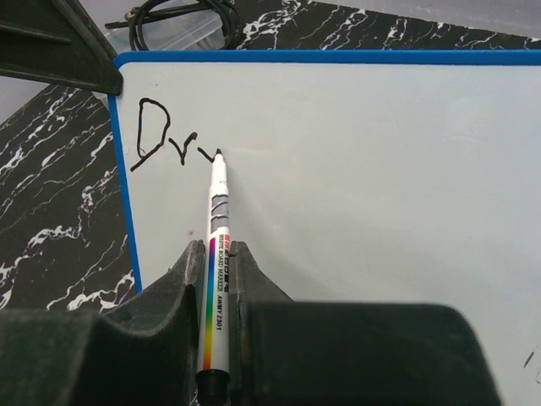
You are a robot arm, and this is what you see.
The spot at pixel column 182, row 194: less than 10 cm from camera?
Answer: No.
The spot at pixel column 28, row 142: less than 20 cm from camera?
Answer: No.
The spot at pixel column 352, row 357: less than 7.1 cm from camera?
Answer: Yes.
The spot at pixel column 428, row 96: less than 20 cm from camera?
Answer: Yes.
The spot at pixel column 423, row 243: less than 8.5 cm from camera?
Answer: No.
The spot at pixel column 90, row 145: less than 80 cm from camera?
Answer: Yes.
